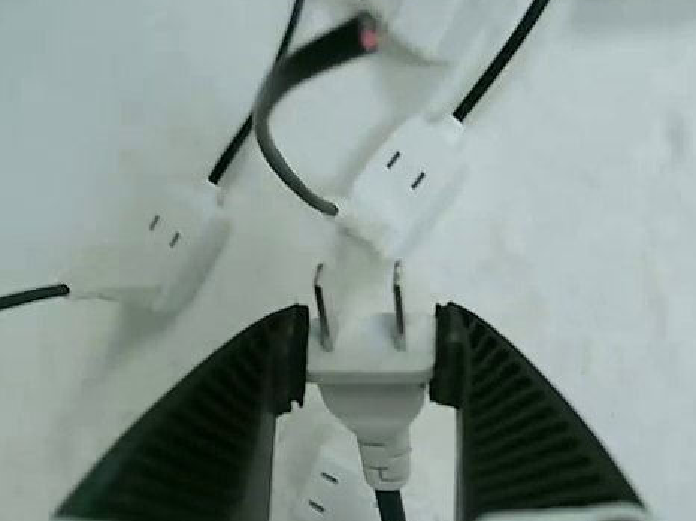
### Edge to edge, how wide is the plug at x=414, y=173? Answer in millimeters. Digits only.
34

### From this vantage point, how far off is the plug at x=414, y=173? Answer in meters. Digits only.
0.255

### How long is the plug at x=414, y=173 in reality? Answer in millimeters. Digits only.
57

